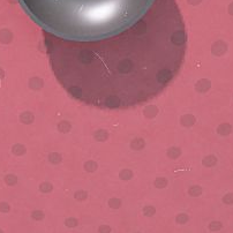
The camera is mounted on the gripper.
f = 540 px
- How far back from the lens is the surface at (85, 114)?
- I'd say 14.5 inches.
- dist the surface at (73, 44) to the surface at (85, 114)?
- It comes to 2.0 inches.
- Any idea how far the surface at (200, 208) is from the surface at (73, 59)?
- Approximately 5.9 inches.
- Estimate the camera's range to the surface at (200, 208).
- The surface at (200, 208) sits about 16.2 inches away.
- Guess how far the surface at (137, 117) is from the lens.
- Approximately 14.7 inches.
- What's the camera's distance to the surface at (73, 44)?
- 13.6 inches, roughly.
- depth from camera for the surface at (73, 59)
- 13.8 inches from the camera.
